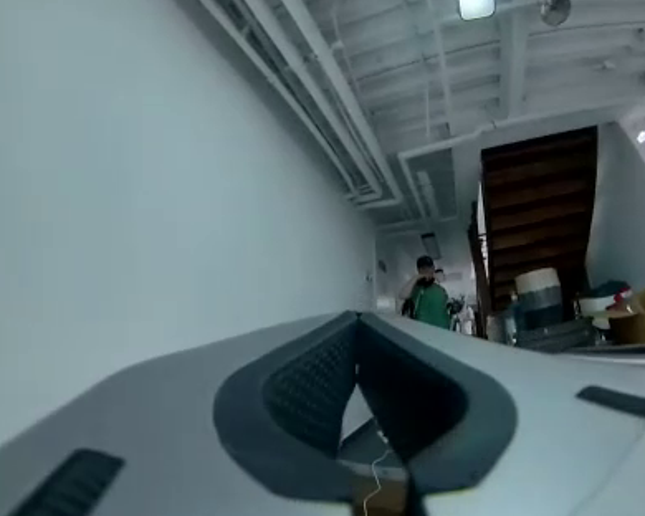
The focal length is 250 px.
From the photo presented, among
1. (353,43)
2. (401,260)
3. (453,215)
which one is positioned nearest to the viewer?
(353,43)

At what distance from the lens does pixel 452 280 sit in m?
5.01

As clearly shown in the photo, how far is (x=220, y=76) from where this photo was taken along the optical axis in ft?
3.39

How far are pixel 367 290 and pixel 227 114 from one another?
210.3 cm

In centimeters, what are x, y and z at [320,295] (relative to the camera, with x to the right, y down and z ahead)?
(-1.8, 25.9, 177.8)

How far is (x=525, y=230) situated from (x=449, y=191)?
1.00 meters

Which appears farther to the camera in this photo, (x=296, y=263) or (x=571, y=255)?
(x=571, y=255)

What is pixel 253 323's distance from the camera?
1209 millimetres

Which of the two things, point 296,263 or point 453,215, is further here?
point 453,215

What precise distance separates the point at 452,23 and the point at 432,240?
2.92m

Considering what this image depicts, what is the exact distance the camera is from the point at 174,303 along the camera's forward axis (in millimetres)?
868

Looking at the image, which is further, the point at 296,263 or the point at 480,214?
the point at 480,214

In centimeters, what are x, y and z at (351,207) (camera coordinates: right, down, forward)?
(29.2, -50.9, 249.8)

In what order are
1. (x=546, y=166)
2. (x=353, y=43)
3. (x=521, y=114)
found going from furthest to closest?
(x=546, y=166)
(x=521, y=114)
(x=353, y=43)

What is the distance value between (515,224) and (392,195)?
4.461 ft

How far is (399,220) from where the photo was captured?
326.1 centimetres

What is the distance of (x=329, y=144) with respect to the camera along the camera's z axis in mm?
1824

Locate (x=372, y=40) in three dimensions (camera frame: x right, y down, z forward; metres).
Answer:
(0.299, -1.370, 1.179)

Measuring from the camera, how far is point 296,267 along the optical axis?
1567 millimetres

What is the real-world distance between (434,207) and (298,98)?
2026mm

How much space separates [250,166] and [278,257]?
52.2 cm

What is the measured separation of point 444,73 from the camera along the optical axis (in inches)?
44.95

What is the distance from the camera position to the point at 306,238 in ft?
5.55
